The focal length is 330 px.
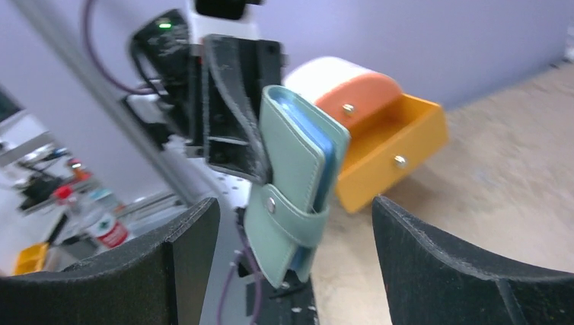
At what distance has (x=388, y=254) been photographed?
123 millimetres

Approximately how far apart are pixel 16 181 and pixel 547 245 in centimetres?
183.8

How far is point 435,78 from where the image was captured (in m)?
0.794

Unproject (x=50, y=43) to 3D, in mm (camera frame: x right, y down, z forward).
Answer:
(-455, -229, 650)

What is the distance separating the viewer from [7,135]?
1.060 meters

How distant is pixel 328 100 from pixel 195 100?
1.083 ft

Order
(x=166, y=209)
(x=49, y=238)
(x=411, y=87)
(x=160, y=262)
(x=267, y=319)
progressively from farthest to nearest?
(x=49, y=238) → (x=166, y=209) → (x=411, y=87) → (x=267, y=319) → (x=160, y=262)

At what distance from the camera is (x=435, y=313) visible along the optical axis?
0.081 metres

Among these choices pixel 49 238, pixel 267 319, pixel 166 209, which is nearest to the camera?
pixel 267 319

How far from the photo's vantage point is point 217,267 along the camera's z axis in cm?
70.2

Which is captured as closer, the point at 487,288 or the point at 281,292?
the point at 487,288

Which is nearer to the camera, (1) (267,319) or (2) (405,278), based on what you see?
(2) (405,278)

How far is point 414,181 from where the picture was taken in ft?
2.171

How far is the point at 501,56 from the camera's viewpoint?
2.537 ft

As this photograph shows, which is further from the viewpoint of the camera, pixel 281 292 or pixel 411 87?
pixel 411 87

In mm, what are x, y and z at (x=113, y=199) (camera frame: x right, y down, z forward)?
(-637, 135, 1232)

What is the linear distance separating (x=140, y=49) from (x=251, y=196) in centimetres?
18.7

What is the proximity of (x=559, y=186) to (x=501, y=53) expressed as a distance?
394 millimetres

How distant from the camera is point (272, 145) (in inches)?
7.95

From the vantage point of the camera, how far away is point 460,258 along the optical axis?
7.7 centimetres

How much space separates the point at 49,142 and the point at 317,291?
3.381 feet

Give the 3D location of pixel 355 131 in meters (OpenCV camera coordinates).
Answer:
(0.135, -0.062, 0.653)

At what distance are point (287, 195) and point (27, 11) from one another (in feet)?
2.292
